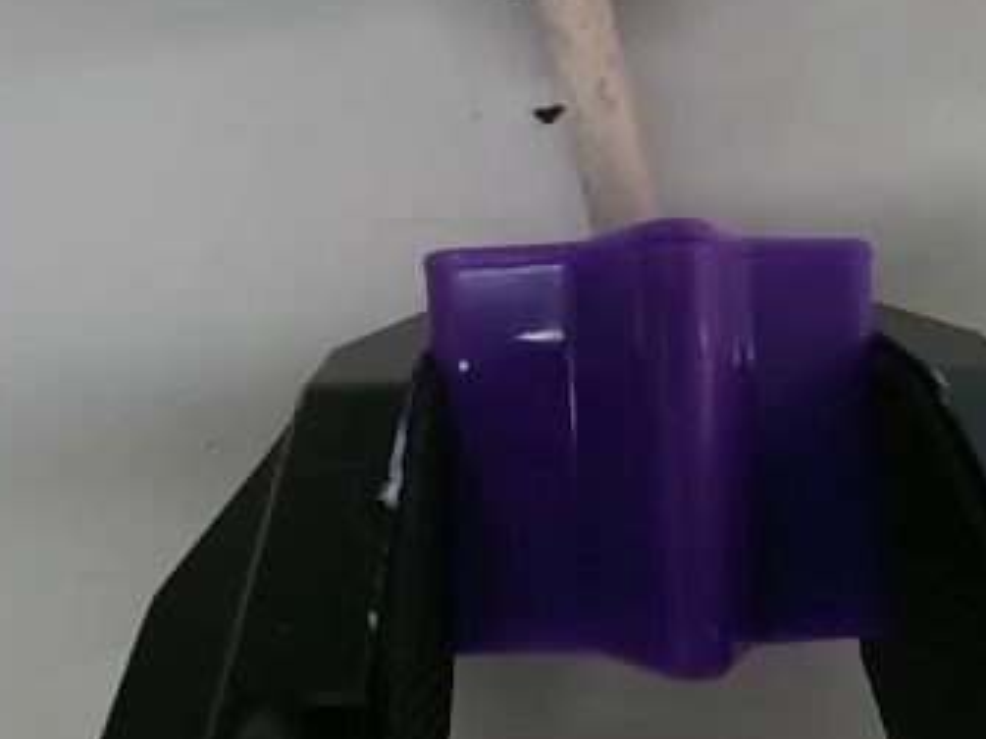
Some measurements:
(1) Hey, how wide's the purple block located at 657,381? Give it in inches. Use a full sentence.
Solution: A gripper closing on the purple block located at 657,381 needs an opening of about 1.1 inches.
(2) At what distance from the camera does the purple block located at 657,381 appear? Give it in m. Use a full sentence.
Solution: The depth of the purple block located at 657,381 is 0.075 meters.
